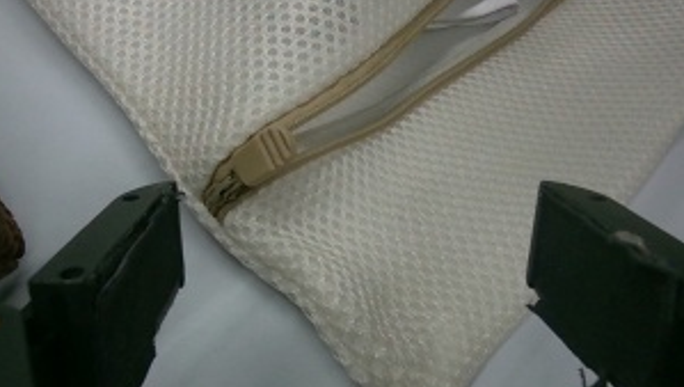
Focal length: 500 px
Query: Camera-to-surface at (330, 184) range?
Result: 14.0 centimetres
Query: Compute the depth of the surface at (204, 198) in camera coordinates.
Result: 13.1 centimetres
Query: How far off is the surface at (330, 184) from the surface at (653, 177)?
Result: 10.7 centimetres
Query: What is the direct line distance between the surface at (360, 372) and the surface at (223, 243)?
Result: 4.7 centimetres
